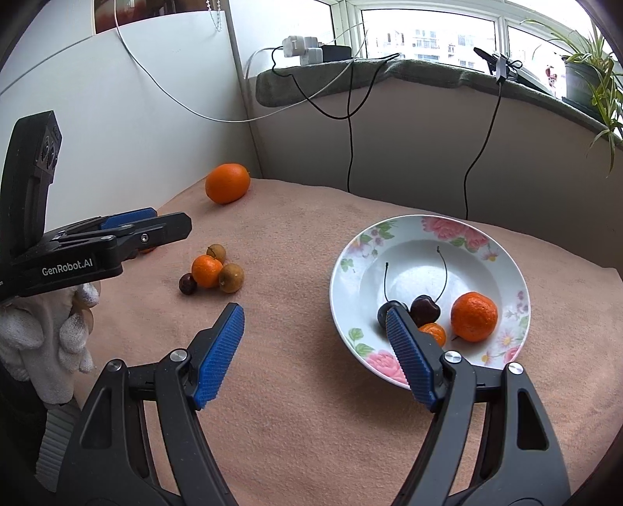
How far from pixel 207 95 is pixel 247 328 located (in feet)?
1.527

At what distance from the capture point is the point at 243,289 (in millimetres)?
236

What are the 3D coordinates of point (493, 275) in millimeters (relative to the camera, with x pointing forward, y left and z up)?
(177, -168, -27)

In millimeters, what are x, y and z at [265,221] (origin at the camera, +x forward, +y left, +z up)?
(313, 64, 33)

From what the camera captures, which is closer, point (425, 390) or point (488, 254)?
point (425, 390)

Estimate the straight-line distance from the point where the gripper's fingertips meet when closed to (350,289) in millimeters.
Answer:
69

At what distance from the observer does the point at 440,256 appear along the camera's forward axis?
216 millimetres

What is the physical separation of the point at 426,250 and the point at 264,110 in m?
0.459

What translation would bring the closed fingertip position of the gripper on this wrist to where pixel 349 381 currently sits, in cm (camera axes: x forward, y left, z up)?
(2.5, -2.5, -6.3)

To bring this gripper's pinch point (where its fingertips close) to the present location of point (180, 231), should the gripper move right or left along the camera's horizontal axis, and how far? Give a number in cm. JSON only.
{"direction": "left", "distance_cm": 9.0}

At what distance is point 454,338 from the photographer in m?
0.159

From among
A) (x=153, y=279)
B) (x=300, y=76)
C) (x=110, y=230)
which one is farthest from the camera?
(x=300, y=76)

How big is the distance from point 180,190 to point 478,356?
20.58 inches

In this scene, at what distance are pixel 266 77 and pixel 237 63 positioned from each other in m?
0.100

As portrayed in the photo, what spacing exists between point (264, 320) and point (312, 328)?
0.045m

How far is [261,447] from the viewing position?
120 millimetres

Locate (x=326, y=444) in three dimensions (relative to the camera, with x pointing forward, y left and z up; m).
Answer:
(0.119, -0.008, -0.132)

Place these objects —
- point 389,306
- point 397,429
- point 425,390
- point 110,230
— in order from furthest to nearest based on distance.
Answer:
point 389,306
point 397,429
point 110,230
point 425,390

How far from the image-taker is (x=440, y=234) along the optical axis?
222mm

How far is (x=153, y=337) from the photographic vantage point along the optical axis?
0.195 m

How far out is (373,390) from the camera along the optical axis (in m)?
0.146

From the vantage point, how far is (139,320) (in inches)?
8.33

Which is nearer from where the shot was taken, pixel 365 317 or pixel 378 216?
pixel 365 317

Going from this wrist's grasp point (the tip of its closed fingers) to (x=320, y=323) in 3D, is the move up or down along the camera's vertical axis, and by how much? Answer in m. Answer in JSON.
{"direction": "down", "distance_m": 0.029}

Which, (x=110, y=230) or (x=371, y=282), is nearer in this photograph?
(x=110, y=230)

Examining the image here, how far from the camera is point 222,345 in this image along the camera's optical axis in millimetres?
85
